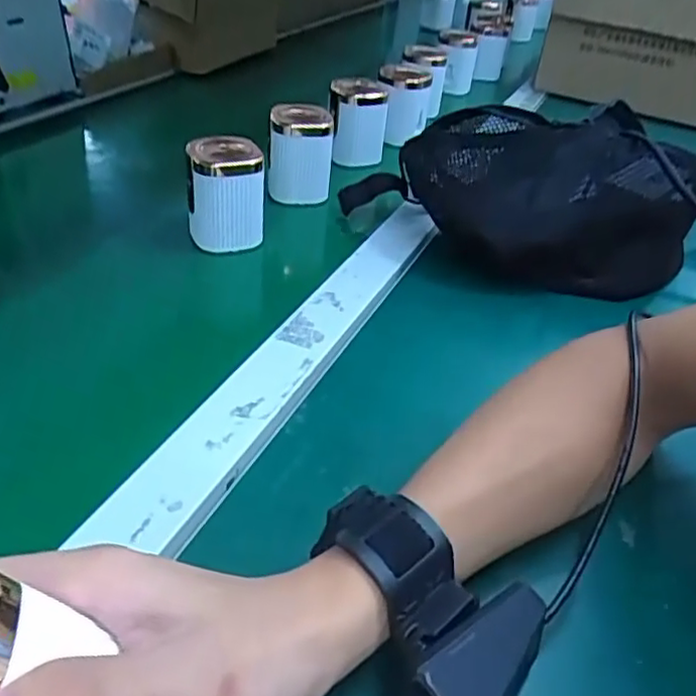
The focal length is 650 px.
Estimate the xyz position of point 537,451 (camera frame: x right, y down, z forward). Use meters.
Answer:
(0.083, 0.045, 0.284)

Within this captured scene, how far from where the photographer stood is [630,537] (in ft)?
1.055

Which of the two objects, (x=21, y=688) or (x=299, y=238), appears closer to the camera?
(x=21, y=688)

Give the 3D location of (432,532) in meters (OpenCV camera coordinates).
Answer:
(0.032, 0.070, 0.248)

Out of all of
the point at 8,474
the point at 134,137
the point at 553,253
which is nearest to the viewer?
the point at 553,253

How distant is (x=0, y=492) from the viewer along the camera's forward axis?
55.4cm

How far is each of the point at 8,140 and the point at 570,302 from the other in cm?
57.8

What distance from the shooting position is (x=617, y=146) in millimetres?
487

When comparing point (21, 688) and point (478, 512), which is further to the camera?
point (478, 512)

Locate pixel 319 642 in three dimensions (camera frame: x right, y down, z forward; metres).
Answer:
(-0.009, 0.096, 0.213)

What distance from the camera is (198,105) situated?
0.784 meters

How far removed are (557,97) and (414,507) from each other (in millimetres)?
871

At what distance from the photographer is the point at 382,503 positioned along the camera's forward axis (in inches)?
9.93

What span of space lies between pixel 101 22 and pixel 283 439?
64.0 cm

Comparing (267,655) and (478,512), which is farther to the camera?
(478,512)

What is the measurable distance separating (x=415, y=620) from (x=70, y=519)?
42.5 centimetres

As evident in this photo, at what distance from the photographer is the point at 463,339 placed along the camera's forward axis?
494mm

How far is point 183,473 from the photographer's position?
31.9 cm

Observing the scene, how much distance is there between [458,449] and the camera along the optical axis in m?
0.297

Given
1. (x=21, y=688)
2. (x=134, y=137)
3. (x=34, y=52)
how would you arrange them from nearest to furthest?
(x=21, y=688), (x=34, y=52), (x=134, y=137)

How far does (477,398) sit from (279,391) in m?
0.194

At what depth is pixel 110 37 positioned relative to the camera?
75.9 centimetres
